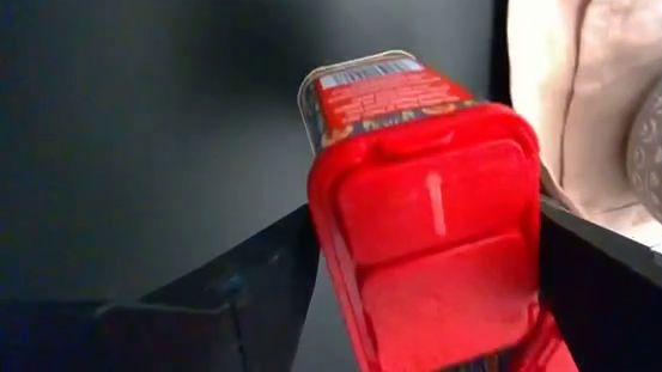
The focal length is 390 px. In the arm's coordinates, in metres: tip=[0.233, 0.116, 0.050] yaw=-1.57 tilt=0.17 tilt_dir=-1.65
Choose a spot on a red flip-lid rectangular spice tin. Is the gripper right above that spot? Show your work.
Red flip-lid rectangular spice tin: pixel (412, 200)
Going straight down, the gripper lands at: (421, 223)
Error right in the picture ≈ -0.010 m
Error up in the picture ≈ 0.021 m
Picture right, in the arm's axes = (cos(yaw), sin(yaw)) = (cos(-1.57), sin(-1.57)) = (0.001, -1.000)
Picture up, in the arm's axes = (-sin(yaw), cos(yaw)) = (1.000, 0.001)
Move = error right × picture right + error up × picture up = -0.010 × (0.001, -1.000) + 0.021 × (1.000, 0.001) = (0.021, 0.010) m
Target = tip + move = (0.233, 0.116) + (0.021, 0.010) = (0.254, 0.126) m
Distance to move = √(0.021² + 0.010²) = 0.023 m
Lined up (within 0.02 m)? 0.023 ≥ 0.02, so no
